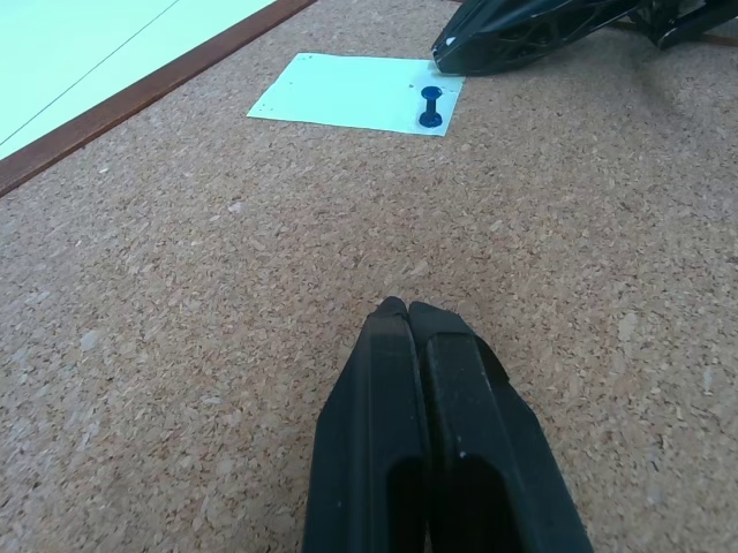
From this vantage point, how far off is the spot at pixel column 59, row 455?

0.096m.

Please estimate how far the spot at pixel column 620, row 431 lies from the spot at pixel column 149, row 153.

0.166m.

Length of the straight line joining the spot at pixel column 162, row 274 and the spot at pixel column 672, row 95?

0.175m.

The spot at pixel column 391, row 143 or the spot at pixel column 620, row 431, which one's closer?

The spot at pixel column 620, row 431.

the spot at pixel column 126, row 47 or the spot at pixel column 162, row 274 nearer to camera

The spot at pixel column 162, row 274.

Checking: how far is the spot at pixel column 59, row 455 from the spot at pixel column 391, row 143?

0.124m.

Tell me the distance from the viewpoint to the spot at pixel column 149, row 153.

0.162m.

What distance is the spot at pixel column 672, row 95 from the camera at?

0.154m.

